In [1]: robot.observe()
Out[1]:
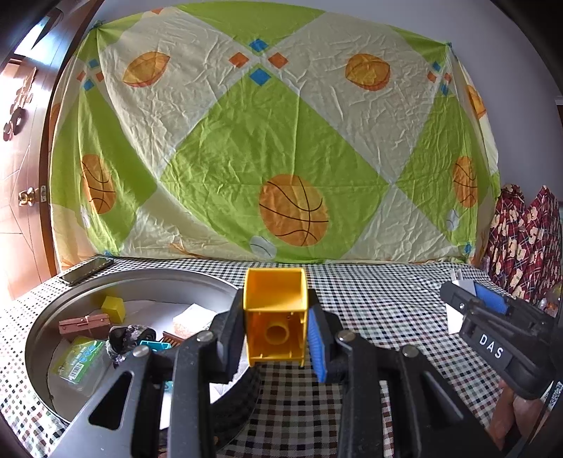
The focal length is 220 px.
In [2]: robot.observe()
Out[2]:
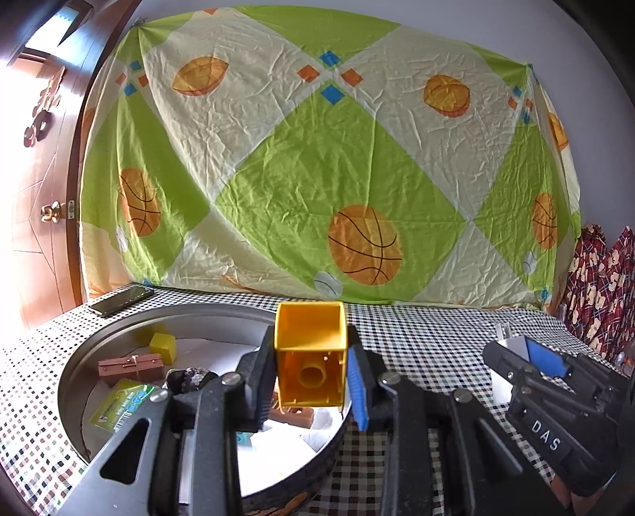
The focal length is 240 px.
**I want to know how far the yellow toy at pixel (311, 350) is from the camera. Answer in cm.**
10.1

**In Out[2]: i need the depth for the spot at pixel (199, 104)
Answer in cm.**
39.0

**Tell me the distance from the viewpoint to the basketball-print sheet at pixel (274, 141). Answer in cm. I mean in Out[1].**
41.7

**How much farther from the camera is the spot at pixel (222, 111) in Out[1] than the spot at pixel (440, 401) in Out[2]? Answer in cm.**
32.9

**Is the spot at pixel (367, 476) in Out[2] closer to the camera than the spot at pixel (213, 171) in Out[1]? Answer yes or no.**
yes

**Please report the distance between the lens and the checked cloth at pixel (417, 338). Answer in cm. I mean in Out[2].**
37.8

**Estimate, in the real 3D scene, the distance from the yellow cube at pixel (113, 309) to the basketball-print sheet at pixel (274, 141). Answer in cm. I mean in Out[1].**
42.0

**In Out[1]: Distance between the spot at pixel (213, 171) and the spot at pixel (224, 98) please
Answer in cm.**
17.1

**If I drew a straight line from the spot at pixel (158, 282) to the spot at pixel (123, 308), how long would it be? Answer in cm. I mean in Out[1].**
7.1

